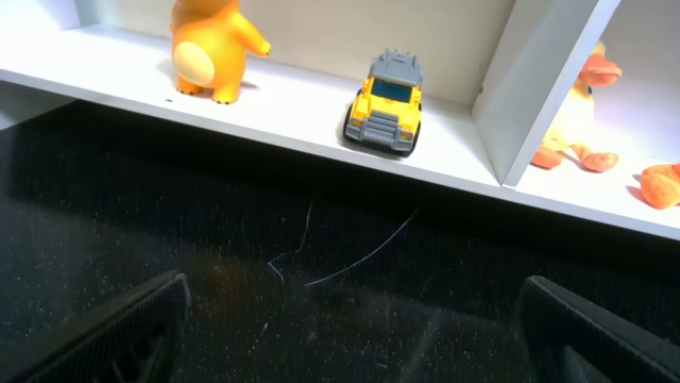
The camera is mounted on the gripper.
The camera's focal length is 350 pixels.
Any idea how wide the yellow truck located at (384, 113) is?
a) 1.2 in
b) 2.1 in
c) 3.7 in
b
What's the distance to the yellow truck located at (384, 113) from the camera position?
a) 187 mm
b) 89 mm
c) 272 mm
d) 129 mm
c
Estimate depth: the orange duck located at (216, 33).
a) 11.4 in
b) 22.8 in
a
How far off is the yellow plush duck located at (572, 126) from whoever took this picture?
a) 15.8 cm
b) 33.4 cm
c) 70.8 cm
b
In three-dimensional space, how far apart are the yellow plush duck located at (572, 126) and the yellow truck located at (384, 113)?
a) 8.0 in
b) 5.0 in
a
